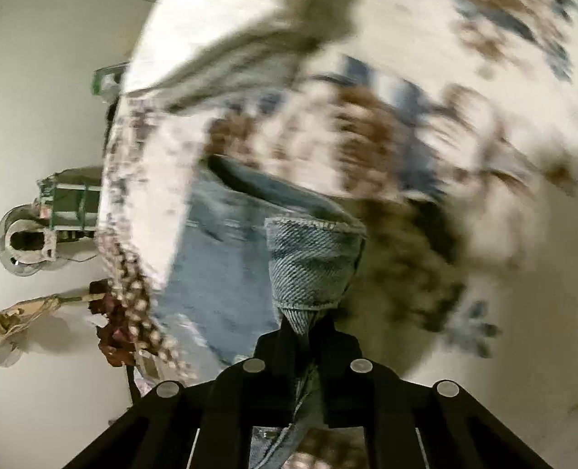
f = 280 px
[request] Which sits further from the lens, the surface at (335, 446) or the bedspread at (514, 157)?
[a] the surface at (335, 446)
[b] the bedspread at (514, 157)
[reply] [a]
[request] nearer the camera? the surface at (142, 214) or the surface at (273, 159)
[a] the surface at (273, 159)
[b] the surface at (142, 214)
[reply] [a]
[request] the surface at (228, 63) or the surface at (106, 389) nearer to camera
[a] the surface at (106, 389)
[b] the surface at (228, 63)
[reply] [b]
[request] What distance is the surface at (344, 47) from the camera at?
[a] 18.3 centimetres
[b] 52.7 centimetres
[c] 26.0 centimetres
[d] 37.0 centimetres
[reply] [c]
